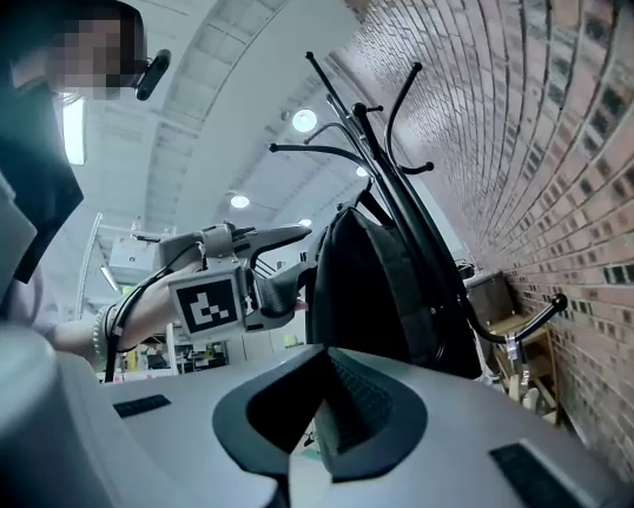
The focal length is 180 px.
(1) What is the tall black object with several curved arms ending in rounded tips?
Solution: A coat rack
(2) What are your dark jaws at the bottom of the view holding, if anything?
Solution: Your jaws don't appear to be holding anything.
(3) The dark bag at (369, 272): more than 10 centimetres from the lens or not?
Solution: yes
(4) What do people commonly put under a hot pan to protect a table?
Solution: A trivet
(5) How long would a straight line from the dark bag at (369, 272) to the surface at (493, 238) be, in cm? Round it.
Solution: 171 centimetres
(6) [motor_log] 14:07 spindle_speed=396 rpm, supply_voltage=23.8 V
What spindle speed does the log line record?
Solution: 396 rpm
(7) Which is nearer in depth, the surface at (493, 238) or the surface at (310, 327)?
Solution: the surface at (310, 327)
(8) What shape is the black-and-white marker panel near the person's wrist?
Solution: Square
